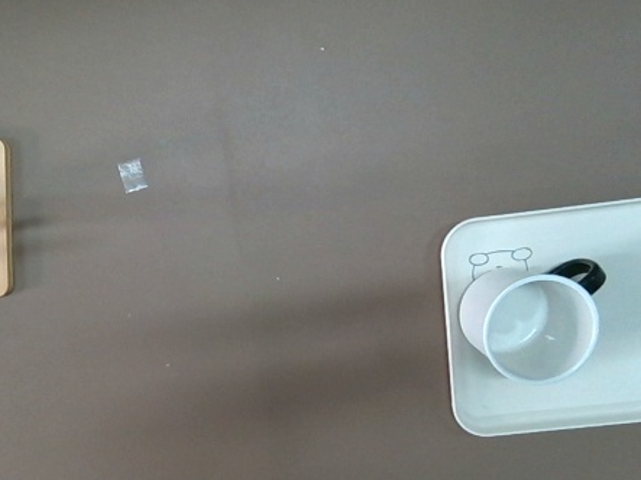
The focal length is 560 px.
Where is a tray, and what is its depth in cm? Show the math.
Location: (638, 378)
Edges: (566, 208), (587, 425)
Size in pixels = sqrt((587 - 566)^2 + (425 - 208)^2) = 218 px
Physical size: about 22.0 cm
Distance from the camera = focal length * physical size / size in pixels = 560 * 22.0 / 218 = 56.5 cm
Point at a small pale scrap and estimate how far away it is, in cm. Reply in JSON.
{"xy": [130, 169], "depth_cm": 54.9}
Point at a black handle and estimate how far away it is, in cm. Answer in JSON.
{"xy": [585, 271], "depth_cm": 51.1}
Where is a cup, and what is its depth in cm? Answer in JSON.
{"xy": [533, 324], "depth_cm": 54.8}
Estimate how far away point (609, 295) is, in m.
0.539
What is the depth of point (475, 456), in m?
0.572
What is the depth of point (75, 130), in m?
0.547
